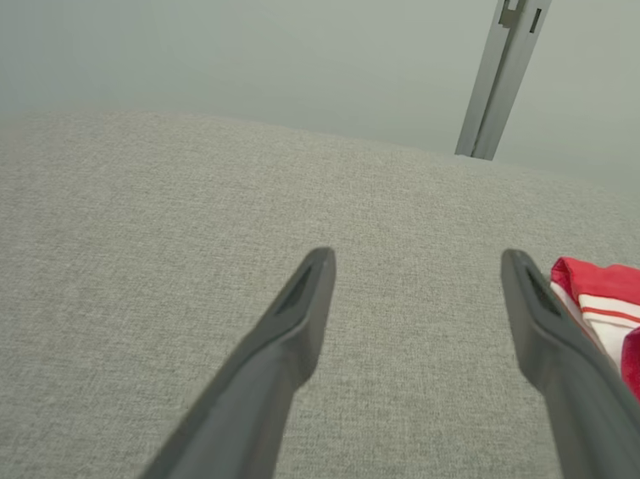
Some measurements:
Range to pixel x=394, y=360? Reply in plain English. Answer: 20.6cm or so.
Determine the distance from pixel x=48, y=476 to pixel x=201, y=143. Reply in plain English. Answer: Just about 27.6cm.
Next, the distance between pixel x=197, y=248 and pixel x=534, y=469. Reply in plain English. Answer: They're about 21.5cm apart.
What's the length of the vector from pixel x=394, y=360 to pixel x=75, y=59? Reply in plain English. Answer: About 73.4cm, straight-line.
